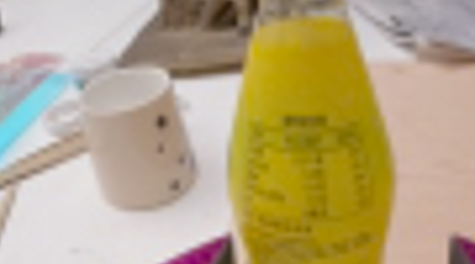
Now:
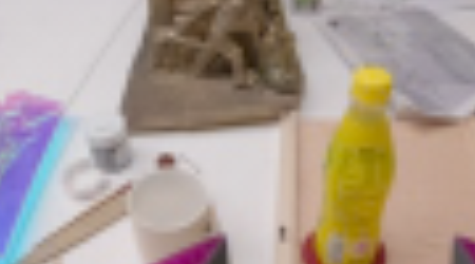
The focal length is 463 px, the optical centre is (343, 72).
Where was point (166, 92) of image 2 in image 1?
[168, 42]
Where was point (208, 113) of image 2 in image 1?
[207, 54]
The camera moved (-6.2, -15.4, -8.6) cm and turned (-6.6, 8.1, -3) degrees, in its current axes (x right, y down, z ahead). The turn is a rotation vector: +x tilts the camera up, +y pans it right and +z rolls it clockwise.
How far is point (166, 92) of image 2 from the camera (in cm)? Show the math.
Match in image 1: (168, 42)
Lens distortion: too large to triangulate
Estimated depth: about 65.4 cm
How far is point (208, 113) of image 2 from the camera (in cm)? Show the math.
Match in image 1: (207, 54)
Lens distortion: too large to triangulate
Estimated depth: about 62.1 cm
